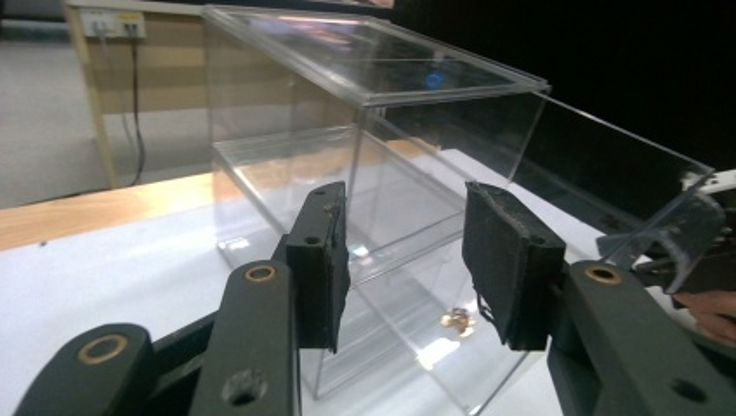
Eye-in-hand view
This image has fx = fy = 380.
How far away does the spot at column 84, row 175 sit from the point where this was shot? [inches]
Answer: I'd say 59.2 in.
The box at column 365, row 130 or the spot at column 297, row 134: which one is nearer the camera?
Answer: It's the box at column 365, row 130.
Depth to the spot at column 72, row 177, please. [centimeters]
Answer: That's 148.5 cm.
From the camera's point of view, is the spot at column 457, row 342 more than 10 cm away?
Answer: Yes.
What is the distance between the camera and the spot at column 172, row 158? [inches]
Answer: The depth is 65.9 in.
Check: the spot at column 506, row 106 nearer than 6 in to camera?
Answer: No.
